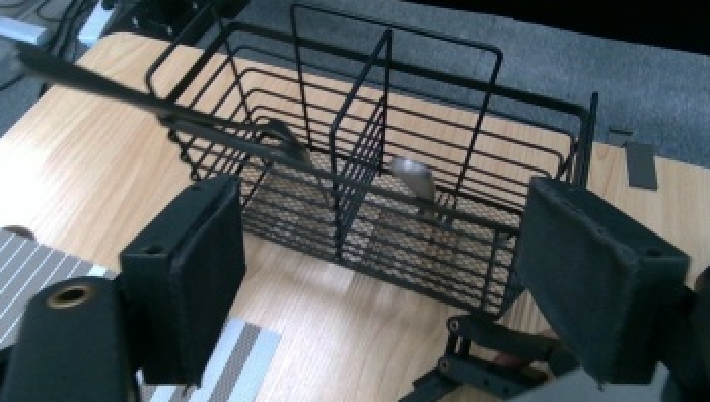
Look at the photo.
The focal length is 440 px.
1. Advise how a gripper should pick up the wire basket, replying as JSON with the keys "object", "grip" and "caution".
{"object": "black wire basket", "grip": "close gently on a sturdy rim wire and lift straight up", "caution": "keep it level so the items inside do not slide or tip out"}
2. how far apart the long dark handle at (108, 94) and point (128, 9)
It's about 166 cm.
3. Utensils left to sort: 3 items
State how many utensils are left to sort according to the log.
3 items
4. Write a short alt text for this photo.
Dark gripper fingers reach toward a divided black wire basket on a wooden table.
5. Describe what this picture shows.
A black wire basket with a divider and utensils inside sits on a light wooden table, with dark gripper fingers in the foreground and a striped item at the lower left.
